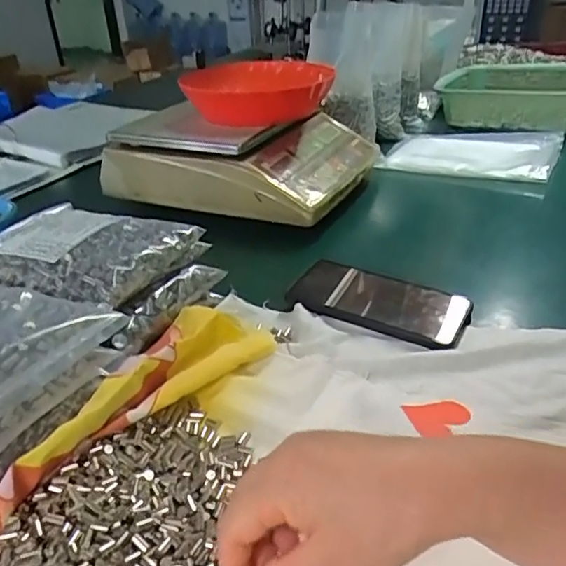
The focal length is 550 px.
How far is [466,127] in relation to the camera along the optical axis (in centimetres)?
100.8

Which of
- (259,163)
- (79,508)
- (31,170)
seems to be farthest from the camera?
(31,170)

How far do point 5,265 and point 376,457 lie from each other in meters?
0.34

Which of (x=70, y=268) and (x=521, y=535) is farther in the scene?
(x=70, y=268)

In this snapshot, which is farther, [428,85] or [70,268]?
[428,85]

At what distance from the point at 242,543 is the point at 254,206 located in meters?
0.47

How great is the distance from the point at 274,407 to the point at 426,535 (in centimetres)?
18.7

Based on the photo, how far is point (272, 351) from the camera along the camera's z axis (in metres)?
0.46

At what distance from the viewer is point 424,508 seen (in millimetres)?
239

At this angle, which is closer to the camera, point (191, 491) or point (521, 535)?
point (521, 535)

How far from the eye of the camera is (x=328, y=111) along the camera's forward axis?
0.87 metres

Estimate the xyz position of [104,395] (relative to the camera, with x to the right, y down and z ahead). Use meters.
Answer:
(-0.120, 0.075, 0.372)

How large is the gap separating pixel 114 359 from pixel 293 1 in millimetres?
1289

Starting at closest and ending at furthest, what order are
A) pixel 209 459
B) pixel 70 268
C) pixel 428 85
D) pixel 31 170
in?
pixel 209 459
pixel 70 268
pixel 31 170
pixel 428 85

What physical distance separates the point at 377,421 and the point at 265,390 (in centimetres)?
8.7

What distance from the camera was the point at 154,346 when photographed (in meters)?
0.44

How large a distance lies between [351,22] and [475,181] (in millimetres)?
332

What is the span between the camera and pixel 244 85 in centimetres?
77.0

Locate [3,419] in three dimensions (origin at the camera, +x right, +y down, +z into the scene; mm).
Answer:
(-167, 82, 330)

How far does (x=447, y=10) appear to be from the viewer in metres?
1.01

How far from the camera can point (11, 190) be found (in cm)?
87.6

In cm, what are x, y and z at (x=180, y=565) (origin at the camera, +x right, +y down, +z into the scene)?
(-5.6, 15.5, 30.3)

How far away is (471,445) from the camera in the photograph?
262 millimetres
